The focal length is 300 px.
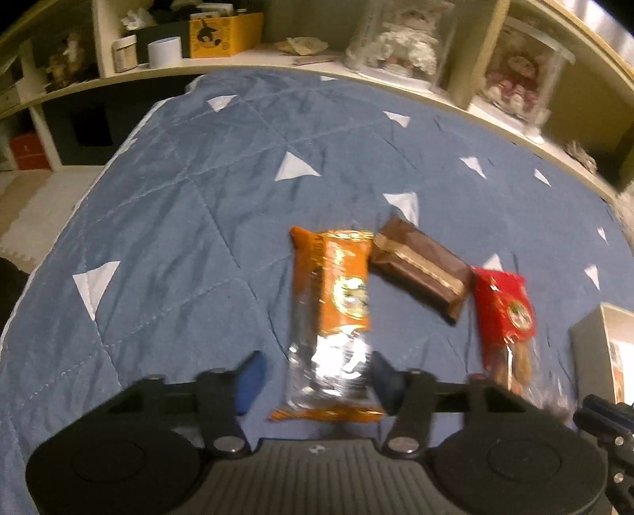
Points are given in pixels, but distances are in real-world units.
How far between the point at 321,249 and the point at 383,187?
0.11m

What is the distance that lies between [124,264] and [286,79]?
1.135 feet

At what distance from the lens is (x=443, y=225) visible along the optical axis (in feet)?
0.81

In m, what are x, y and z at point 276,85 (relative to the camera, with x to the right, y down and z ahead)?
(-0.054, -0.276, 0.330)

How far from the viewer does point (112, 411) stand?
2.60 inches

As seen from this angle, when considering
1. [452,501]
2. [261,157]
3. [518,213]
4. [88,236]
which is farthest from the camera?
[518,213]

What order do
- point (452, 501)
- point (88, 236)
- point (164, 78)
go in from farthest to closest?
point (164, 78)
point (88, 236)
point (452, 501)

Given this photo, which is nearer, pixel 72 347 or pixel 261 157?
pixel 72 347

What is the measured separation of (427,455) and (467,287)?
0.18 metres

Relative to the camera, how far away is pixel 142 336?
0.15 m

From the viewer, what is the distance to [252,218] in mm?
211

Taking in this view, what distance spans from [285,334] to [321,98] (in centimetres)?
30.8

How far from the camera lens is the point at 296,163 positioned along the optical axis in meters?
0.25

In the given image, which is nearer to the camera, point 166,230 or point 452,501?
point 452,501

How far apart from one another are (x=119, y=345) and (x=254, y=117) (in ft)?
0.87

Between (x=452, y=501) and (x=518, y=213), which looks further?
(x=518, y=213)

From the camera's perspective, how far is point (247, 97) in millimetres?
303

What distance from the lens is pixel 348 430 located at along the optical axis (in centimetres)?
15.6

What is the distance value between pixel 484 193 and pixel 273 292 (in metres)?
0.26

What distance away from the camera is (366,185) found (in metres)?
0.25

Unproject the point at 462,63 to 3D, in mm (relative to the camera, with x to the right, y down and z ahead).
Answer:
(253, -391, 352)

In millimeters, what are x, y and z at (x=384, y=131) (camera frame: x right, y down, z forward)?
(79, -181, 301)

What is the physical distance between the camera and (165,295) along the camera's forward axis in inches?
6.66
